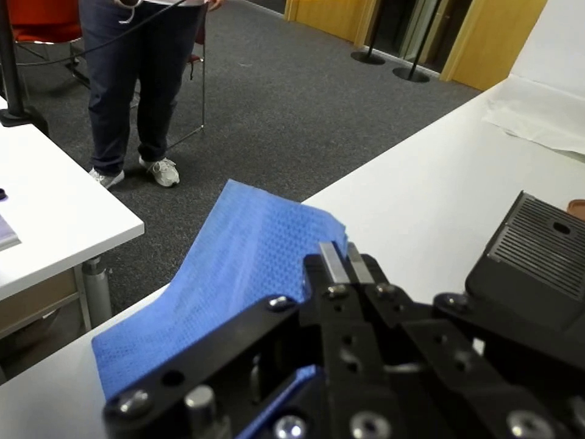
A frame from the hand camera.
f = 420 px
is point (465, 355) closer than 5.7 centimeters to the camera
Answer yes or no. No
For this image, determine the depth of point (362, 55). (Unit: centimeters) 427.6 centimeters
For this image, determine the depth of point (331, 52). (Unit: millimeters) 4221 millimeters
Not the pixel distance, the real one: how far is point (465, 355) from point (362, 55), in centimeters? 455.2 centimeters
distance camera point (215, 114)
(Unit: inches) 107.2 inches
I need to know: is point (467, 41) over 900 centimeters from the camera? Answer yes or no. No
